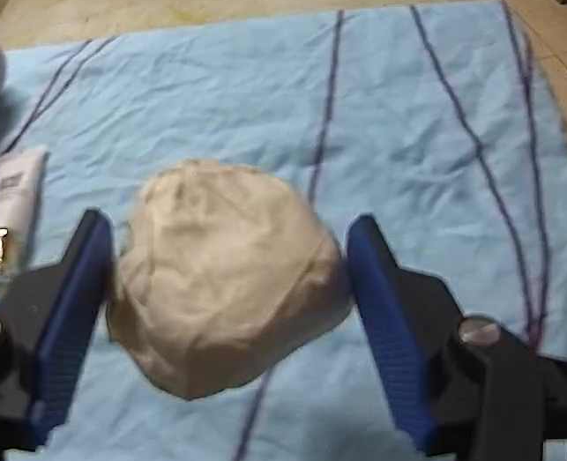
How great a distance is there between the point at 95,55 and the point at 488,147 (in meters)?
0.233

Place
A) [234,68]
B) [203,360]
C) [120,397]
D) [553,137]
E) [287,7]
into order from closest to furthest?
1. [203,360]
2. [120,397]
3. [553,137]
4. [234,68]
5. [287,7]

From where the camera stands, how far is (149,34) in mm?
306

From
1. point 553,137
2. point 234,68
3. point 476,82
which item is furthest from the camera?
point 234,68

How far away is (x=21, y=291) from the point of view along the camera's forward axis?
9.0cm

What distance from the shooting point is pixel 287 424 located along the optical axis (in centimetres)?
16.2

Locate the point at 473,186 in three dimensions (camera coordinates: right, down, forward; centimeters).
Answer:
(7.5, -1.5, 20.6)

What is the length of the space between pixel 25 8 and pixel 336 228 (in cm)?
242.4

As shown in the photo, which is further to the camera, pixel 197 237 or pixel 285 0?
pixel 285 0

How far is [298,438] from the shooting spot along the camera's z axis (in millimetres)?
159

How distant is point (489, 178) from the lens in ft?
0.680

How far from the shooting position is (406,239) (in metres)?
0.198

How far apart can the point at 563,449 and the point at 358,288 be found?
9.3 cm

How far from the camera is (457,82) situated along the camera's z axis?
0.798ft

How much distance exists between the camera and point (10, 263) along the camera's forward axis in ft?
0.672

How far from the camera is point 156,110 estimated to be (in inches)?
10.44

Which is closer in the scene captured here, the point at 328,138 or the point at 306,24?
the point at 328,138

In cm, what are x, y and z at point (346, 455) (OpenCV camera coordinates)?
(2.0, 6.8, 15.3)

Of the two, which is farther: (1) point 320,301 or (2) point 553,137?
(2) point 553,137

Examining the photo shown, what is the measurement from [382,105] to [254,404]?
0.473 ft

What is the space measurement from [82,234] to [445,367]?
0.241ft

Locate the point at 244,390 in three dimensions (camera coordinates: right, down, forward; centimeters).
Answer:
(-1.1, 5.2, 17.1)

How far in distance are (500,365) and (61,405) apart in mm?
70
